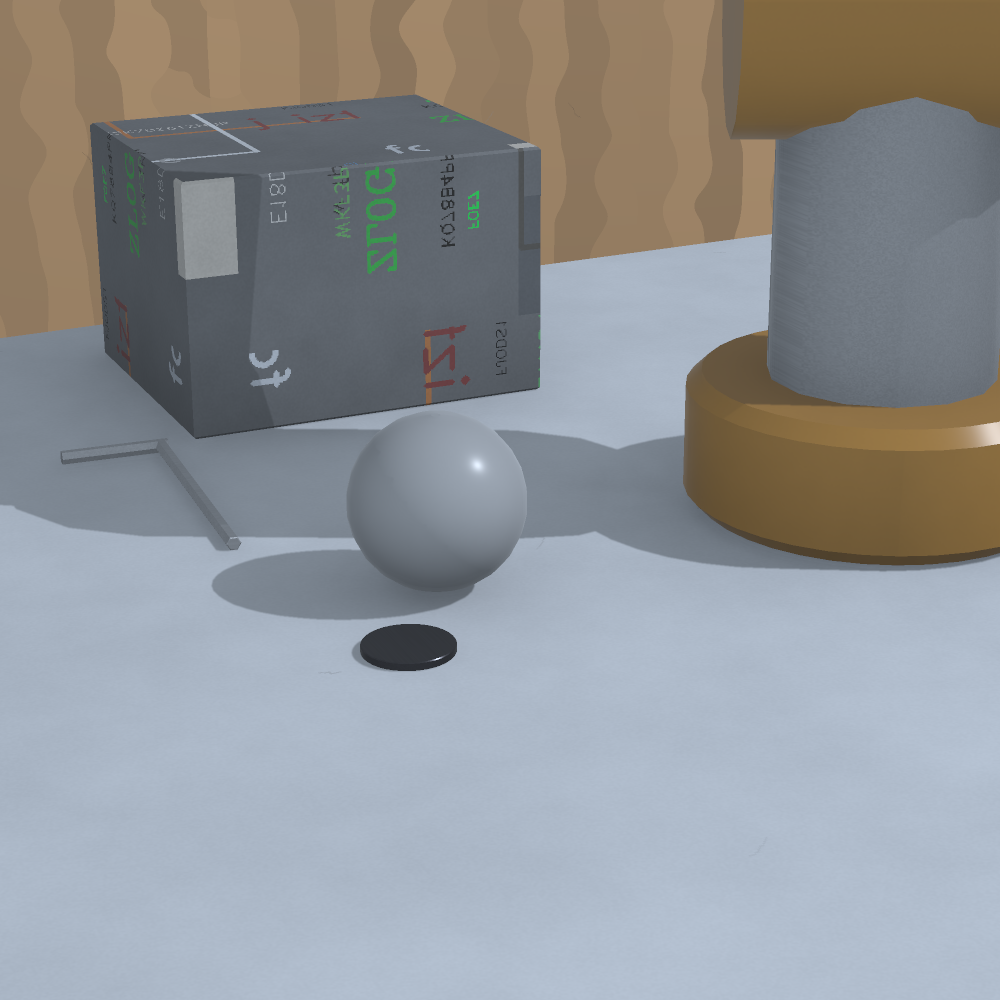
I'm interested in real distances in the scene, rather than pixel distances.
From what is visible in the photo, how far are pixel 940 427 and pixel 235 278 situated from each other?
0.20m

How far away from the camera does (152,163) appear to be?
25.33 inches

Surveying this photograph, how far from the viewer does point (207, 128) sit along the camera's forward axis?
2.258ft

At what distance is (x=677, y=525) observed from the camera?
1.910ft

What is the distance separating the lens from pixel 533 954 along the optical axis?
15.44 inches

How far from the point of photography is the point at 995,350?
0.57 m

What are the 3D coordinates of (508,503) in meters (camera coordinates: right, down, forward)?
(0.002, 0.001, 0.525)

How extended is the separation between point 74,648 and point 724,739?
0.489 feet

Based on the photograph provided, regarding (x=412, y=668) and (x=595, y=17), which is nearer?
(x=412, y=668)

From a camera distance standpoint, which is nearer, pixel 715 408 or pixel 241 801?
pixel 241 801

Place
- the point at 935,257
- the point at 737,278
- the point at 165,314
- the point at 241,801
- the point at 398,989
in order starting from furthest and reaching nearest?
the point at 737,278
the point at 165,314
the point at 935,257
the point at 241,801
the point at 398,989

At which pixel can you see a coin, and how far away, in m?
(408,647), 0.507 m

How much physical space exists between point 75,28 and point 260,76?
0.314ft

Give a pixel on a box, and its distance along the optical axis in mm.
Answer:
[317, 260], 644 mm

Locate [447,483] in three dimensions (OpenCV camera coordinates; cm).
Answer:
(-1.2, -0.4, 51.7)

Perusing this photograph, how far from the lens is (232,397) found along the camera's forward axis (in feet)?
2.12

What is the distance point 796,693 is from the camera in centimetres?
48.9

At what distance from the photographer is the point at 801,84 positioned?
1.739ft

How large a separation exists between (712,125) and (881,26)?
72.7 cm
